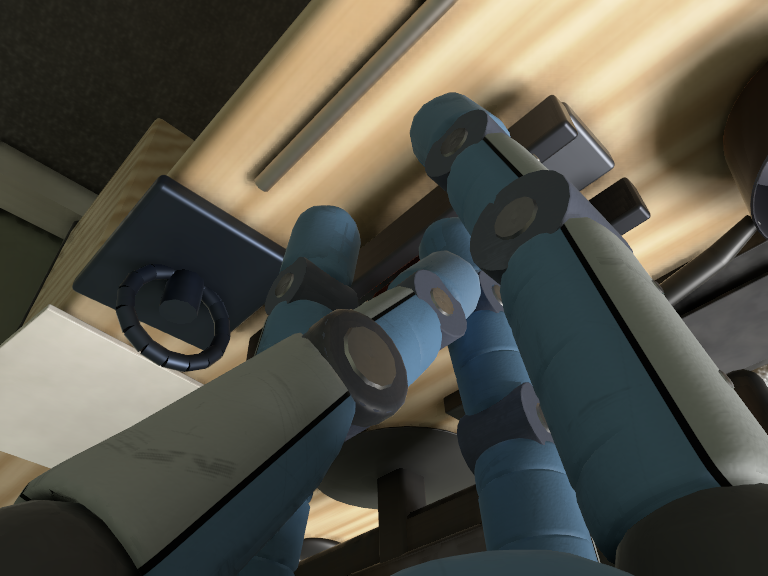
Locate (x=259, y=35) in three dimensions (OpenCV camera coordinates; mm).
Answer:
(-250, -507, 1147)

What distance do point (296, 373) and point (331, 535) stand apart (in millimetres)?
1158

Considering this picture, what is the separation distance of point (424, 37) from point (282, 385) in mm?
409

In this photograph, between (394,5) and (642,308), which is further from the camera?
(394,5)

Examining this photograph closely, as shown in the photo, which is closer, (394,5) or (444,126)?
(444,126)

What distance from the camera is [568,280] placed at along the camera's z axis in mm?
68

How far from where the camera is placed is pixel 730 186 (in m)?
0.537

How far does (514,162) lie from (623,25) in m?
0.406

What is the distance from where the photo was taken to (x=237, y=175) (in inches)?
19.96

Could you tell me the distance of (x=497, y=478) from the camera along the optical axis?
0.111 m

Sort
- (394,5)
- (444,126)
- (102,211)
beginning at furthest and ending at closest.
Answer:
1. (102,211)
2. (394,5)
3. (444,126)

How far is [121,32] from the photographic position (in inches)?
44.58

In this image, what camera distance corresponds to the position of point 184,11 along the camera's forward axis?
43.63 inches

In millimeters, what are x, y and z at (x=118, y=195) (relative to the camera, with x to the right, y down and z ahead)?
(-458, -160, 987)

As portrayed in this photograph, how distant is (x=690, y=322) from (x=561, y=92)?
31.4cm

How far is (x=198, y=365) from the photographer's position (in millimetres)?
523

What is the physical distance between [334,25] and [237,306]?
305 mm

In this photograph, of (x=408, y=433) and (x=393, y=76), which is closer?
(x=393, y=76)

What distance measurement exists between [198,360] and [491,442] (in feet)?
1.473

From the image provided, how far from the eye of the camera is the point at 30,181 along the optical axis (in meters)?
1.294

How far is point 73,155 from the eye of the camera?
52.33 inches

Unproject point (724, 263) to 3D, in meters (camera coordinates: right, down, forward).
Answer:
(0.285, -0.020, 0.478)

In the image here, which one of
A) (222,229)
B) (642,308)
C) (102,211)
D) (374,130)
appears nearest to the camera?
(642,308)
